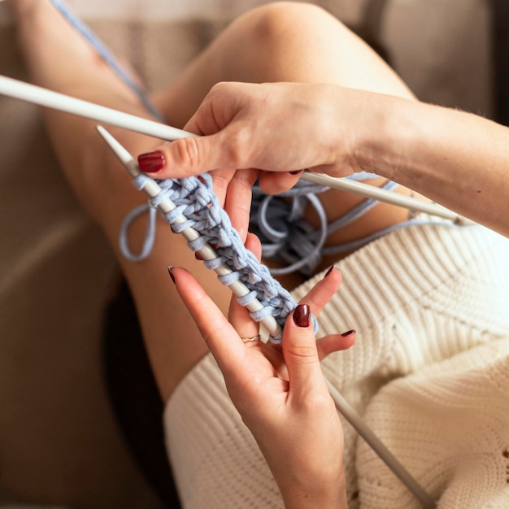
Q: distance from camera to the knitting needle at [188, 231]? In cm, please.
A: 40.9 centimeters
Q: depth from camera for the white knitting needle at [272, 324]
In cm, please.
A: 43.7 centimeters
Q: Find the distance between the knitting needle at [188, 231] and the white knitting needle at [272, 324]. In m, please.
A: 0.074 meters
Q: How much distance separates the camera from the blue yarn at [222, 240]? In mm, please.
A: 411 millimeters
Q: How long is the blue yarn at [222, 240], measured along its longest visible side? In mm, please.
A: 121 millimeters
